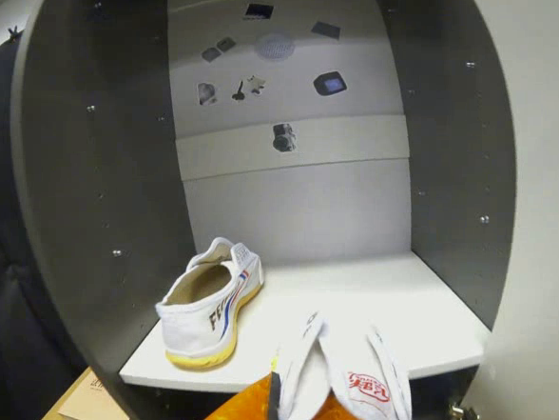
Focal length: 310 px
measured distance the spot at (77, 173) to the white shelf located at (421, 311) (inches): 14
the spot at (95, 273) camera depth (inches): 9
the white shelf located at (421, 311) behind the spot at (77, 173) (depth) (inches): 2
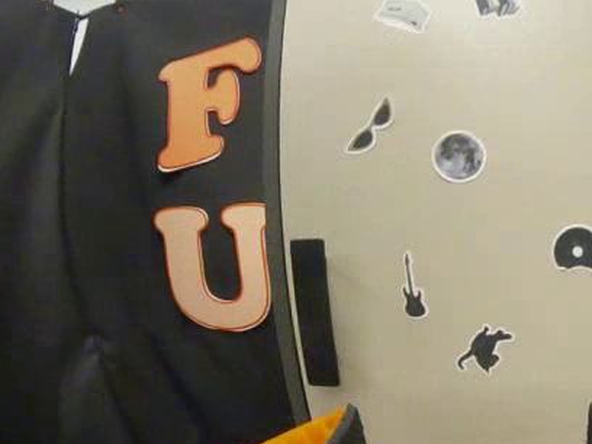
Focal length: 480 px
measured distance the shoe cabinet located at (476, 253) to the spot at (343, 260) (inches): 4
the spot at (328, 174) camera depth (inches): 16
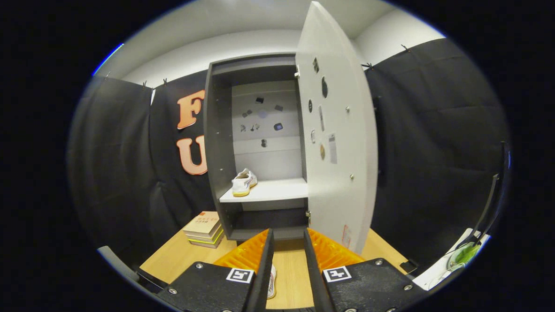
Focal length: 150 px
measured distance the spot at (411, 218) to the spot at (228, 259) (inches): 49
the wooden desk located at (288, 277) camera depth (inches): 14
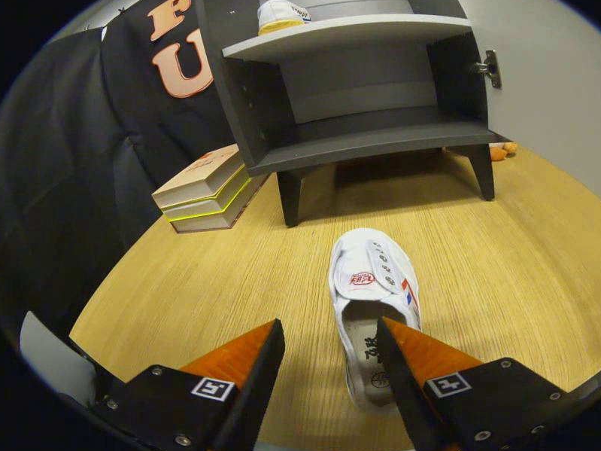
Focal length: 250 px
measured distance the wooden table located at (514, 281) to the spot at (332, 150) (inches): 11
the grey shoe cabinet located at (363, 138) camera depth (inches): 12
